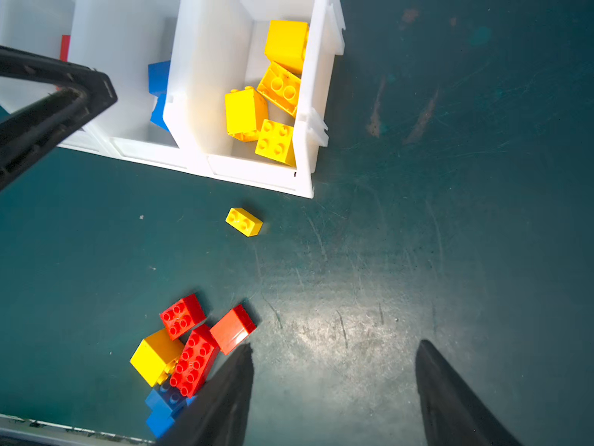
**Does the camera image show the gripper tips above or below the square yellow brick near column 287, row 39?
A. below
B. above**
A.

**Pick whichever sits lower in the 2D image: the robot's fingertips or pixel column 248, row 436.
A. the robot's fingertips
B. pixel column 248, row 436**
B.

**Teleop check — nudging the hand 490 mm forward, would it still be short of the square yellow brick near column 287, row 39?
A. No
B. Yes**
A.

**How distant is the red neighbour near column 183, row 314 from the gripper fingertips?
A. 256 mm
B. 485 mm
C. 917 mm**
A.

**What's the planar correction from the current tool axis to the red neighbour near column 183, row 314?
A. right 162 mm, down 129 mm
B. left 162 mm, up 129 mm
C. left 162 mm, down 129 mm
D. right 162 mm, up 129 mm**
C.

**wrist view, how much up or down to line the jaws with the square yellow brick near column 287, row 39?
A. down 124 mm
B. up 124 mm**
B.

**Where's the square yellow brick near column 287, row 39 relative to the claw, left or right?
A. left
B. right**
A.

